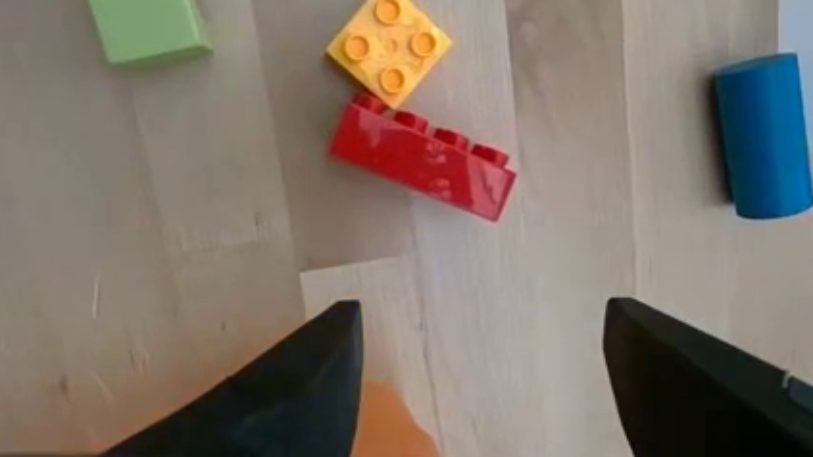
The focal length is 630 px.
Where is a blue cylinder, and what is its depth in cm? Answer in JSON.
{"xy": [767, 133], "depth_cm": 24.1}
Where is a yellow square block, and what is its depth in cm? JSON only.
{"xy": [389, 45], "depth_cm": 21.5}
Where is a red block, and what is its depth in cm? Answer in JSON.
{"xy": [419, 158], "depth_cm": 21.4}
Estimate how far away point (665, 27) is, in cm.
25.1
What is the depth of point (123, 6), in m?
0.191
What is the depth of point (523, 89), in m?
0.246
